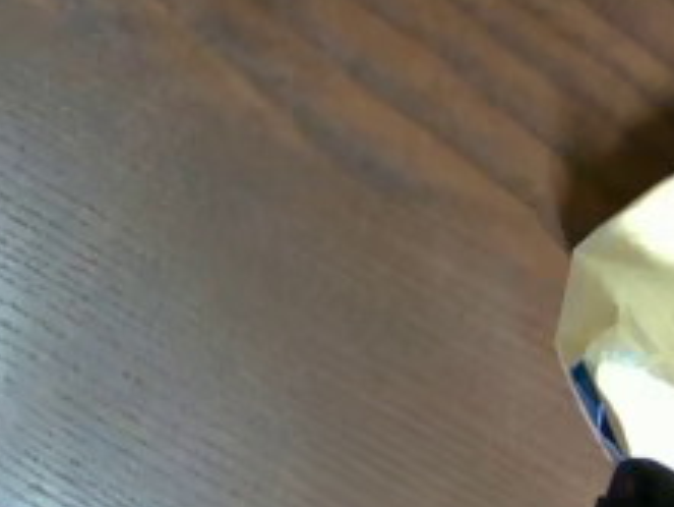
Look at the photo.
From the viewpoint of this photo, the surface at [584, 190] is 273 mm away.
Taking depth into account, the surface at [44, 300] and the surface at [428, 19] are 123 mm apart.
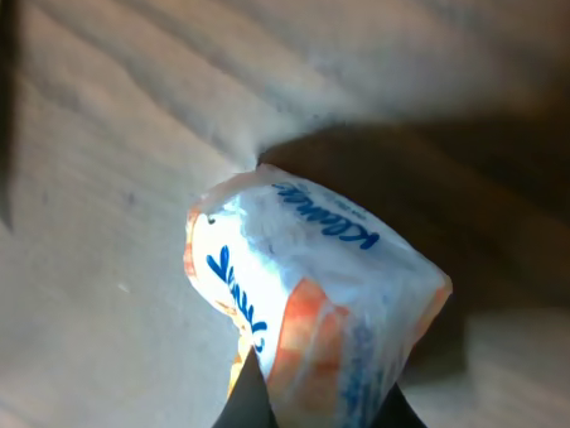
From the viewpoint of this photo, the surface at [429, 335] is 95 mm away.
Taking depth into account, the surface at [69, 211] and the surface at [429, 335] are 113 mm apart.
